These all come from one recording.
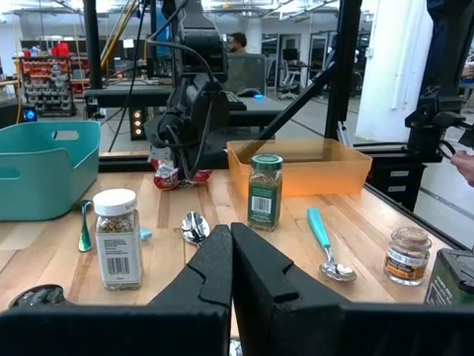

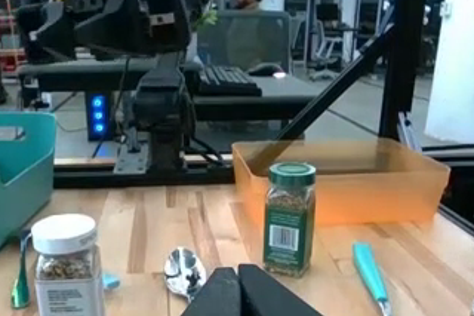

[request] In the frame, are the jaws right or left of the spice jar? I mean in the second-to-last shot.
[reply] Right.
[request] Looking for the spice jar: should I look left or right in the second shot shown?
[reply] Left.
